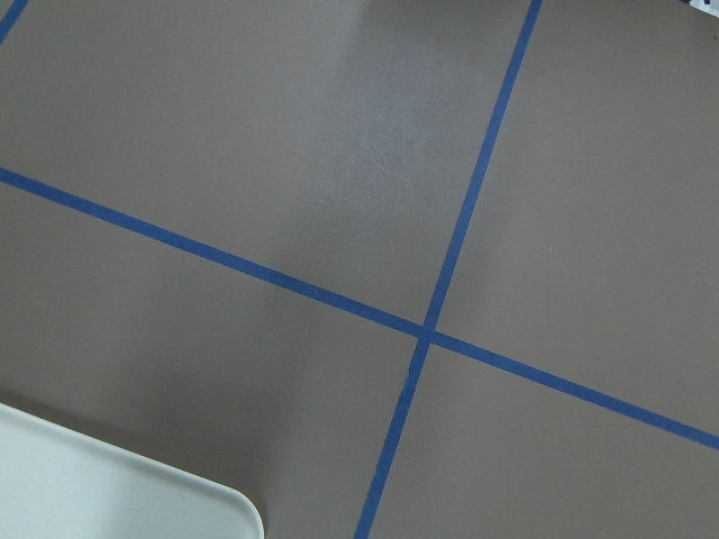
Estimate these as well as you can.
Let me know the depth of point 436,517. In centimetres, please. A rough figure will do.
38 centimetres
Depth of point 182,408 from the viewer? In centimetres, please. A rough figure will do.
37 centimetres
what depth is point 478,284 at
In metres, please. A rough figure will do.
0.42 metres
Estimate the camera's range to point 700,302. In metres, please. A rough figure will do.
0.44 metres
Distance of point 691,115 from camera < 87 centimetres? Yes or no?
Yes
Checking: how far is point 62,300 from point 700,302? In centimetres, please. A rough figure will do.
51 centimetres
